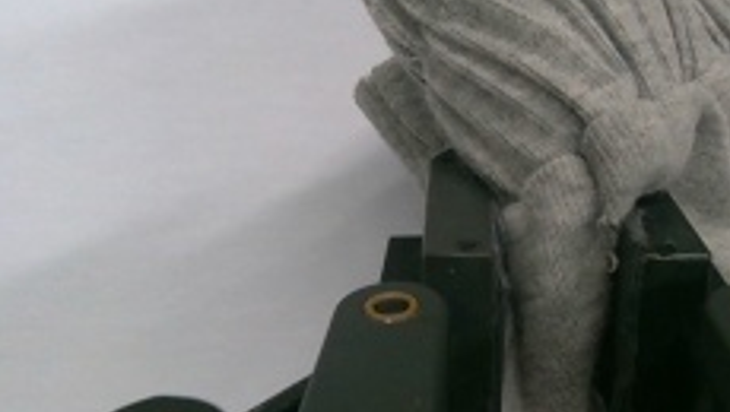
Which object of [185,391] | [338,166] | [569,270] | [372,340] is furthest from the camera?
[338,166]

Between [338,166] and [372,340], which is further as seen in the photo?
[338,166]

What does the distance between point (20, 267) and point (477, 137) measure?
0.094 m

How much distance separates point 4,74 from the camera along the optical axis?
162 millimetres

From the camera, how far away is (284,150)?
0.162 meters

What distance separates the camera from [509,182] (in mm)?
98

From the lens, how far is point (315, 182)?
159 mm

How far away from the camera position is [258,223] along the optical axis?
0.503ft

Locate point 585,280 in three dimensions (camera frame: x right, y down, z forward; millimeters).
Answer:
(30, 10, 90)

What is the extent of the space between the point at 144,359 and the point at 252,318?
0.069 feet

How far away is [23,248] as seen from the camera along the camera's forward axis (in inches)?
5.72

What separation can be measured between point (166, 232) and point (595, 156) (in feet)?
0.307

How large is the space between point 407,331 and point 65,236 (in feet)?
0.327

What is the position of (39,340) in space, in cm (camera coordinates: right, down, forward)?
(-6.0, 2.5, 13.8)

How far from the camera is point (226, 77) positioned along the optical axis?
0.169 meters

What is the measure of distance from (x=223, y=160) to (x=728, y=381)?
119 millimetres

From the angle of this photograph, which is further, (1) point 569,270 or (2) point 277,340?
(2) point 277,340

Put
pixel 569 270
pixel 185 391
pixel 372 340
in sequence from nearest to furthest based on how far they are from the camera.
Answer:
pixel 372 340
pixel 569 270
pixel 185 391

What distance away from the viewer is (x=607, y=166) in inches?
3.59

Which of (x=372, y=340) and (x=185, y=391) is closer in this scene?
(x=372, y=340)

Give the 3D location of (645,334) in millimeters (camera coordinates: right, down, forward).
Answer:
(34, 16, 79)

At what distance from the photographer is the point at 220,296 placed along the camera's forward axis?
0.145 meters

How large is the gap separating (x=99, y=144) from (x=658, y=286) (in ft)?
0.403
